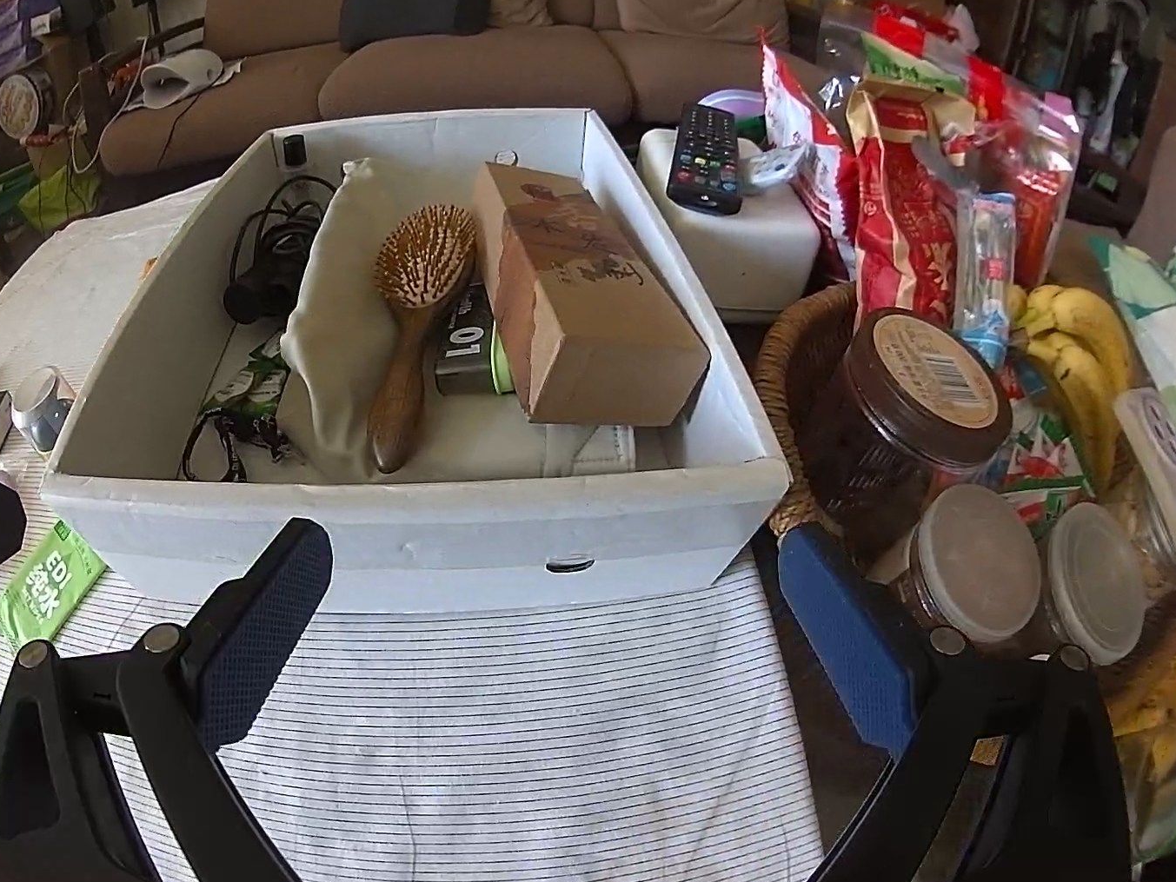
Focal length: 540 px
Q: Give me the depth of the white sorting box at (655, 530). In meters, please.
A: around 0.194 meters
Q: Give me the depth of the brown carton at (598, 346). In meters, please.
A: around 0.224 meters
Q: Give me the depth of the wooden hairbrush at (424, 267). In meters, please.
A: around 0.331 meters
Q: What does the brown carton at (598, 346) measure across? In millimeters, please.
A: around 88 millimeters
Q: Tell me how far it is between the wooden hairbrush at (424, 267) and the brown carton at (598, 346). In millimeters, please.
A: around 157 millimeters
